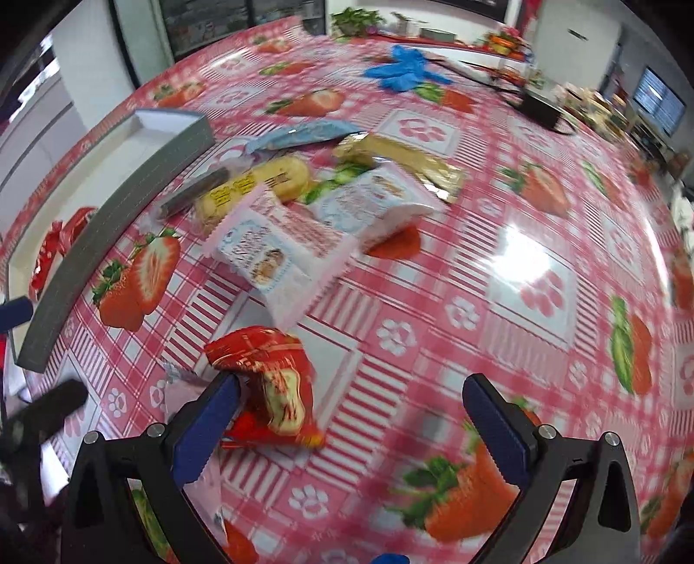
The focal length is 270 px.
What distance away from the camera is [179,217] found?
0.164m

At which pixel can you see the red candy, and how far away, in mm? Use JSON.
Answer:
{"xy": [269, 382], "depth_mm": 96}

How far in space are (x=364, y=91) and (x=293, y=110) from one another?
0.304ft

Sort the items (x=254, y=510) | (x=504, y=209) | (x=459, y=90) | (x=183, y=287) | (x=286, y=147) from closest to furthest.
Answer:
(x=254, y=510), (x=183, y=287), (x=504, y=209), (x=286, y=147), (x=459, y=90)

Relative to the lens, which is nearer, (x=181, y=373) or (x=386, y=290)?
(x=181, y=373)

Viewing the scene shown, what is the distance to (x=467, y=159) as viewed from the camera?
7.63 inches

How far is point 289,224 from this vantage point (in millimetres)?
129

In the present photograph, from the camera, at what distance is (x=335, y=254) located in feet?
0.416

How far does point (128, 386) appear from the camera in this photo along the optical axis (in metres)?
0.113

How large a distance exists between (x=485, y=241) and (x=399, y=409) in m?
0.117

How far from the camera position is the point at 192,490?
8.6 cm

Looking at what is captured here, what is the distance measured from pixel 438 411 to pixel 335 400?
50mm

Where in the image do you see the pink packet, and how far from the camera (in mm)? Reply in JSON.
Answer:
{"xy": [269, 247], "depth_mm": 125}

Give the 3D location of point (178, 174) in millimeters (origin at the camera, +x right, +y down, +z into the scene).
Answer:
(-154, -110, 186)

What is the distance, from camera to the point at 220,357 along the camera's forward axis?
0.340 ft

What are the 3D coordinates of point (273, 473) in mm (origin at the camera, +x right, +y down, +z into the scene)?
(-35, 82, 102)

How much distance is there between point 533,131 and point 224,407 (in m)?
0.421

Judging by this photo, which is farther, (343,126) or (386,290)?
(343,126)

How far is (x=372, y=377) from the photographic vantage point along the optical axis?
122 millimetres
